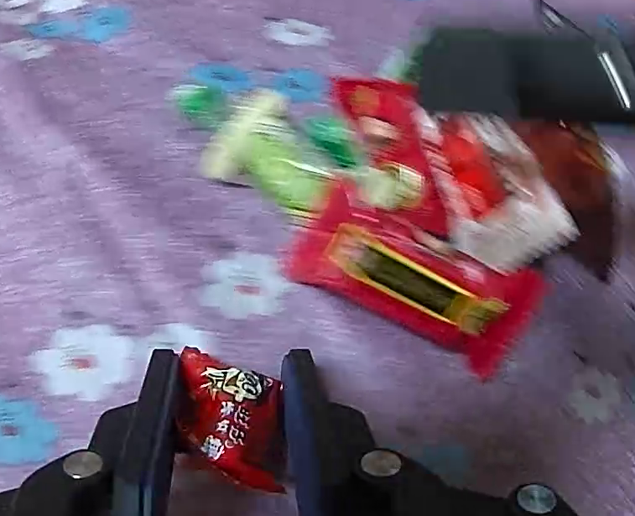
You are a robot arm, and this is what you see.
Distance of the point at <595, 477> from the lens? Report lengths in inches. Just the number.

5.1

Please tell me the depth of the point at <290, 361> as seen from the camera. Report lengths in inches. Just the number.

4.6

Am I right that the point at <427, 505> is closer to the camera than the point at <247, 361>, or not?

Yep.

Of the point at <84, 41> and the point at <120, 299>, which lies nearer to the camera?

point at <120, 299>

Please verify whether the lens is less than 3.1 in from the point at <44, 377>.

Nope.

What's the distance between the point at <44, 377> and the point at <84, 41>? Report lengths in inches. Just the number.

6.2

